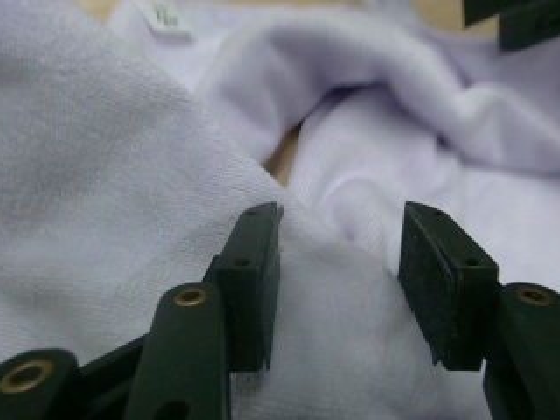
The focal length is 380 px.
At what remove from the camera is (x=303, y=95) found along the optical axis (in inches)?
7.74

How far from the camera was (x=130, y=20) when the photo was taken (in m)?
0.222

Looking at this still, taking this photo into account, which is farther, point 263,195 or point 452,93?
point 452,93

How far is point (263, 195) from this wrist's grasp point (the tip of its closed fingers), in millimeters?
27

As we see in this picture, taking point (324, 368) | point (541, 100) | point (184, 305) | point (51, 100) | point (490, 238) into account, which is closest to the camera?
point (184, 305)

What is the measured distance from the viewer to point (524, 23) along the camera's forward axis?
0.675 feet

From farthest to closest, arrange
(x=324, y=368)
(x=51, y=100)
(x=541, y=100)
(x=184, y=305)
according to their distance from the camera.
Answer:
(x=541, y=100), (x=51, y=100), (x=324, y=368), (x=184, y=305)

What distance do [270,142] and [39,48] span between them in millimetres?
105

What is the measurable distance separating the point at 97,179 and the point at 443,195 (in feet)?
0.495

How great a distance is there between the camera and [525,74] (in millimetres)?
216

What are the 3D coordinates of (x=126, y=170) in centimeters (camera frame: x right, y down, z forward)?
(-5.0, -1.3, 12.7)

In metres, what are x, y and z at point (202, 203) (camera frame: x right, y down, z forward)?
(-0.024, -0.002, 0.121)

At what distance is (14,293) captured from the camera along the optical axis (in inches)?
4.15

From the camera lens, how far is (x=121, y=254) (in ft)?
0.377

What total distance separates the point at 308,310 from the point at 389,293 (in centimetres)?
2.5

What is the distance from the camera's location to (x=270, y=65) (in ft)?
0.616

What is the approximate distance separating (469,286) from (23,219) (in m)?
0.121

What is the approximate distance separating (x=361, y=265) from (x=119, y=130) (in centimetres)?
8.8

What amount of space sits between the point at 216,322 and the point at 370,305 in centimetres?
5.9

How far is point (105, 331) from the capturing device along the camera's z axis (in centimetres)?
10.0

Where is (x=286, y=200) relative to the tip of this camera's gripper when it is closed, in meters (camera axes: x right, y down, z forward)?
(-0.015, -0.011, 0.010)

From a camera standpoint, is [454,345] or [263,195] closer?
[454,345]

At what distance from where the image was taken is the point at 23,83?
0.115m

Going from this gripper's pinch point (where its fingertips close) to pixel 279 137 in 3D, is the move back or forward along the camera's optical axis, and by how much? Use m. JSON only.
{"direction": "forward", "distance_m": 0.085}

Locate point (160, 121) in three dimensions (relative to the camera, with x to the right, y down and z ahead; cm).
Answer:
(-3.9, -2.9, 12.7)

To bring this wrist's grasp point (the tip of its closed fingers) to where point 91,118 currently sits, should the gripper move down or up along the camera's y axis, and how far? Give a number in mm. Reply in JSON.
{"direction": "up", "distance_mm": 36}
